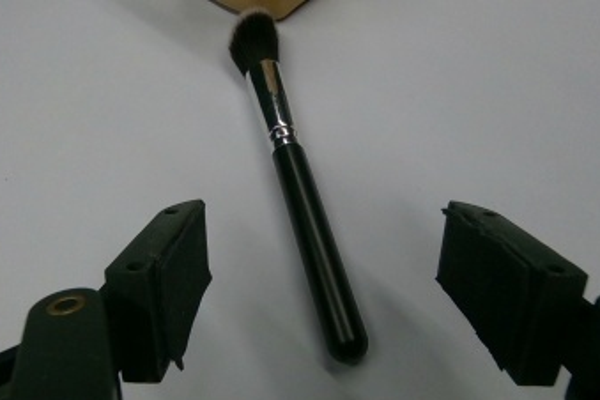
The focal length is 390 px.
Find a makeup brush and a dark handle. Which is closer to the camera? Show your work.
Makeup brush: at (253, 45), depth ≈ 16.0 cm
Dark handle: at (346, 335), depth ≈ 10.6 cm
Compare the depths: 10.6 < 16.0
Closer to the camera: dark handle
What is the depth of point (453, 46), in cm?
17.9
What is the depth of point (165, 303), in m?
0.07
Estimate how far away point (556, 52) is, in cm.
17.5
